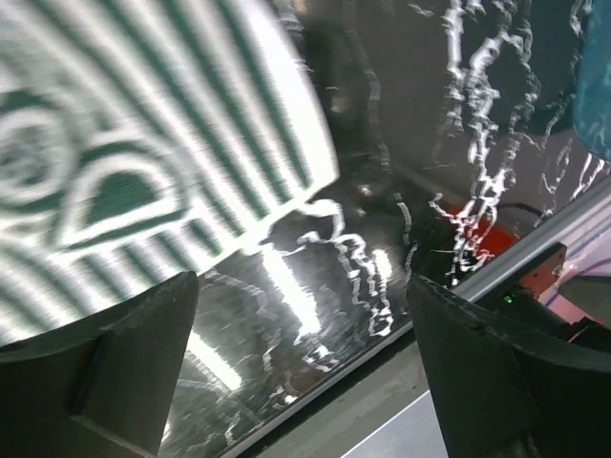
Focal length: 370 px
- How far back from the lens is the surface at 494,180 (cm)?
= 30.3
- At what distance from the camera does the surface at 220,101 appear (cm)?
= 16.9
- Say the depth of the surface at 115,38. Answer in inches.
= 5.5
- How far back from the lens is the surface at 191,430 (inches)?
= 11.2
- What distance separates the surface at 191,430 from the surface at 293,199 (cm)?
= 20.2
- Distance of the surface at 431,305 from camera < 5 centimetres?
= nope
